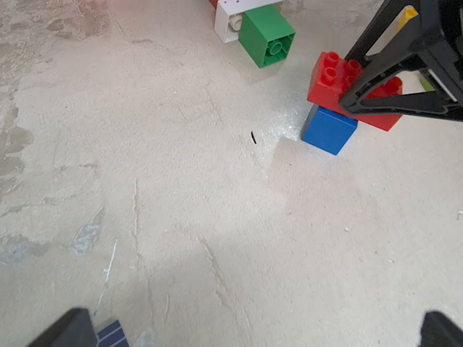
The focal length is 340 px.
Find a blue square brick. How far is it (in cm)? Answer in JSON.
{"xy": [329, 130], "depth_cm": 26.0}
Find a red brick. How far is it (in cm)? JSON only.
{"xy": [332, 78], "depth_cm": 23.9}
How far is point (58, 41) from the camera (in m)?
0.279
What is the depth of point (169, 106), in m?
0.267
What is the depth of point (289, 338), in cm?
19.9
